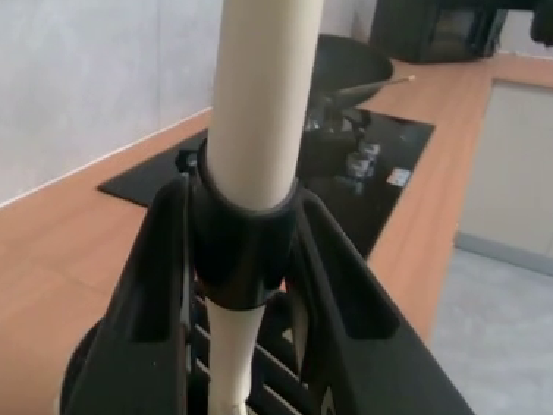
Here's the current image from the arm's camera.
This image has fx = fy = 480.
Question: which is deeper the point at (427,282) or the point at (103,40)
Answer in a sentence.
Answer: For the point at (427,282) versus the point at (103,40), the deeper object is the point at (103,40).

Question: Relative to the camera, is the point at (77,137) farther off than the point at (519,390)? Return a boolean.
Answer: false

Question: Find the distance between the point at (57,241) and the camera. Answer in a sentence.
Answer: The point at (57,241) has a depth from the camera of 60.8 cm.

Question: Looking at this photo, what's the depth of the point at (531,364)? Answer in a sentence.
Answer: The distance between the camera and the point at (531,364) comes out to 146.6 cm.

Question: How far back from the lens is the point at (478,351)? Answer in a sentence.
Answer: The photo places the point at (478,351) at a depth of 147.7 cm.

Question: What's the spatial distance between the point at (478,351) and the point at (57,241)? Answer in a sentence.
Answer: The distance separating the point at (478,351) and the point at (57,241) is roughly 129.0 cm.

